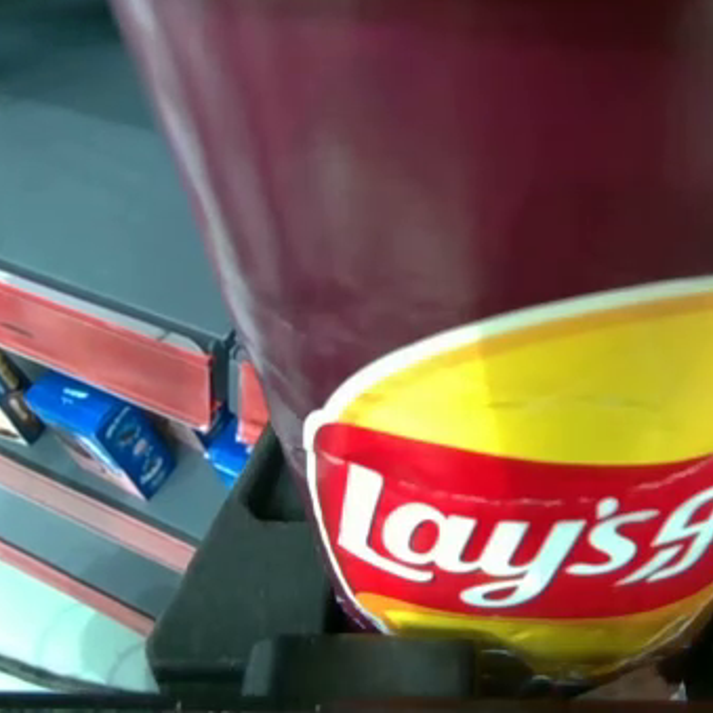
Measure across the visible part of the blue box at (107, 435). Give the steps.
Real size ≈ 15.3 cm
Edges: (27, 391), (171, 470)
Apparent size = sqrt((171 - 27)^2 + (470 - 391)^2) = 164 px
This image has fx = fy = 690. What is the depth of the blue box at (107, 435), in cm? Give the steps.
Distance from the camera = focal length * real size / apparent size = 690 * 15.3 / 164 = 64.4 cm
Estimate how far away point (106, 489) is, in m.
0.710
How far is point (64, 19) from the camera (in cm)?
51.1
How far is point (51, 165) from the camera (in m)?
0.402
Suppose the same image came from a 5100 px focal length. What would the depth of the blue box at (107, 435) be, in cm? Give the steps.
Distance from the camera = focal length * real size / apparent size = 5100 * 15.3 / 164 = 475.8 cm
